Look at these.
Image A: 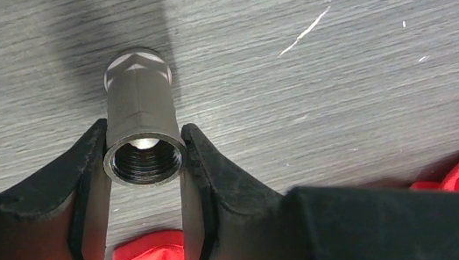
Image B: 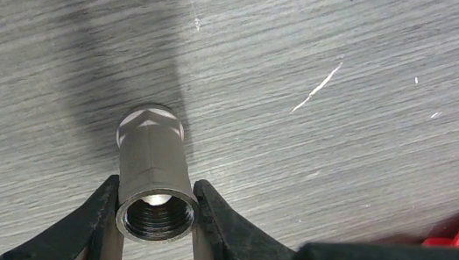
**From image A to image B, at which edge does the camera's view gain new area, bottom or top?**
top

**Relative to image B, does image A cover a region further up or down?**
down

